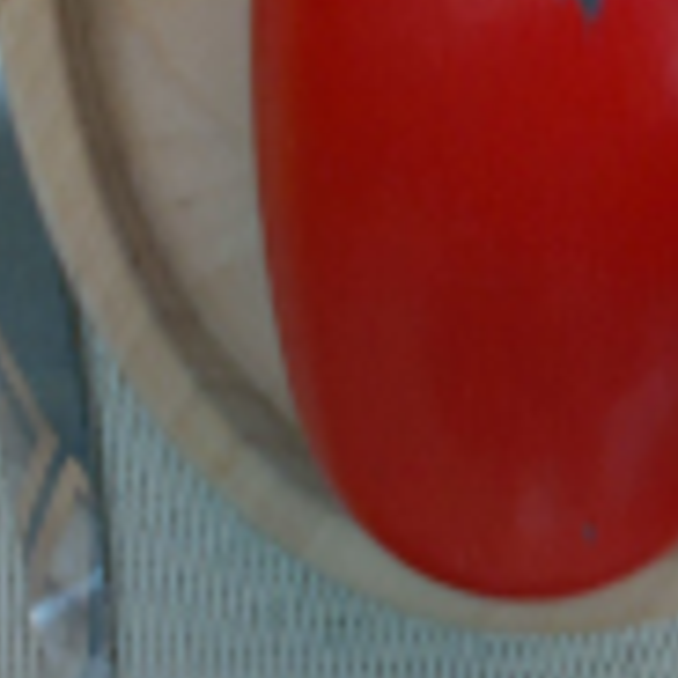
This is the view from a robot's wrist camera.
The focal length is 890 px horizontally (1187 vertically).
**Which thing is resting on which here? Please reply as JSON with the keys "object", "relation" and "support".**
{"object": "smooth red rounded object", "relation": "on", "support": "round wooden dish"}

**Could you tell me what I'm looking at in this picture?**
It is a blurry close-up of a smooth, glossy red object with a rounded end, on a round, pale wooden dish that sits on a light textured surface.

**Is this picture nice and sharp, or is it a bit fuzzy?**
It is quite blurry, with soft edges and little fine detail.

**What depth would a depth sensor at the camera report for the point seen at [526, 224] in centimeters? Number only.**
7.7

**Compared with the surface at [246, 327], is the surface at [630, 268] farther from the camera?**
no

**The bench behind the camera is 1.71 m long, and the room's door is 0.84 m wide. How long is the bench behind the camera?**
The bench behind the camera is 1.71 m long.

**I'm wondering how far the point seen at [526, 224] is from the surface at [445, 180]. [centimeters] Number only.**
0.8

